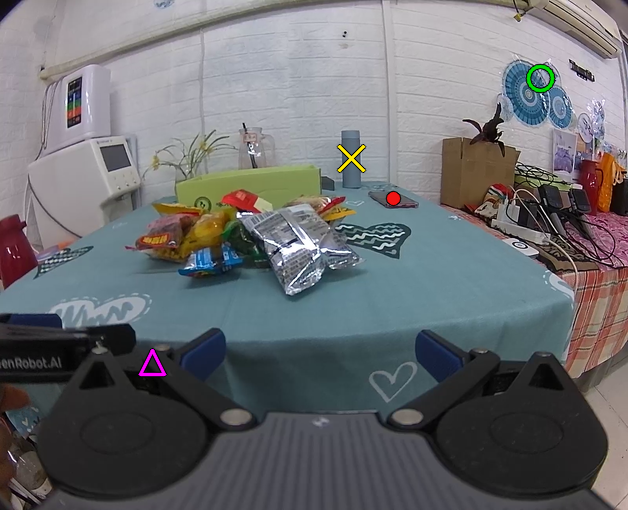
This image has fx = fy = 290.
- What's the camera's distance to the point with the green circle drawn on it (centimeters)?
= 88.1
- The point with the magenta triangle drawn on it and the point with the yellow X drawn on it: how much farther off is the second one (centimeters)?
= 79.9
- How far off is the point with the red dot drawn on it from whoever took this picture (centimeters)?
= 66.1
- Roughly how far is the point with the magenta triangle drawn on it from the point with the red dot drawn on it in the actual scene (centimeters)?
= 65.1
